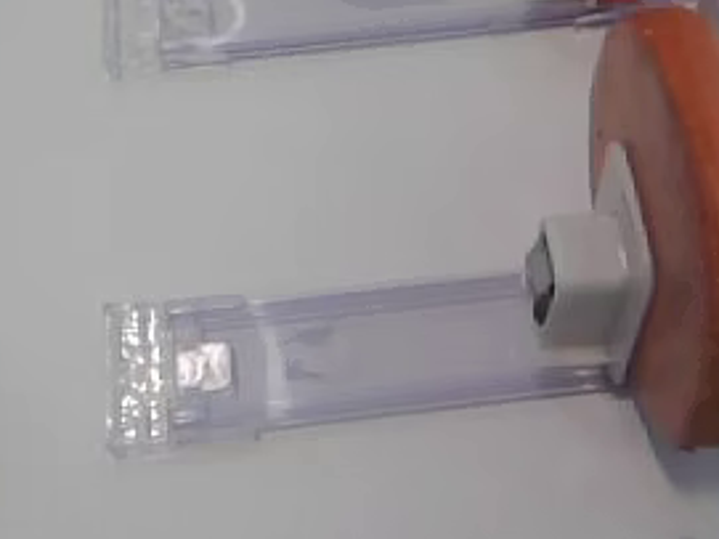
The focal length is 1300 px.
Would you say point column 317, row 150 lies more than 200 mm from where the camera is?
yes
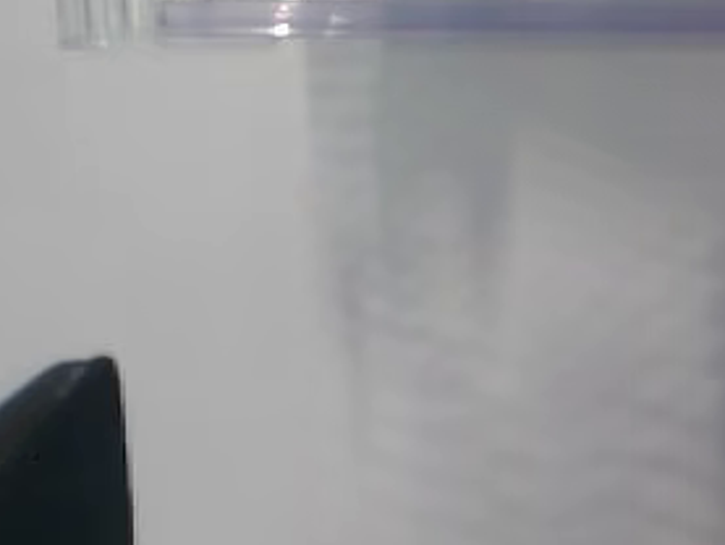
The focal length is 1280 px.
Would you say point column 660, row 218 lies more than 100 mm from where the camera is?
yes
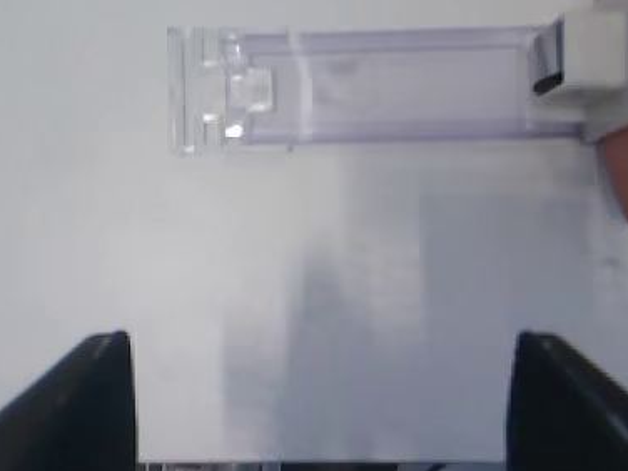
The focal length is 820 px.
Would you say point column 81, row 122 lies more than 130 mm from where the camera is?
yes
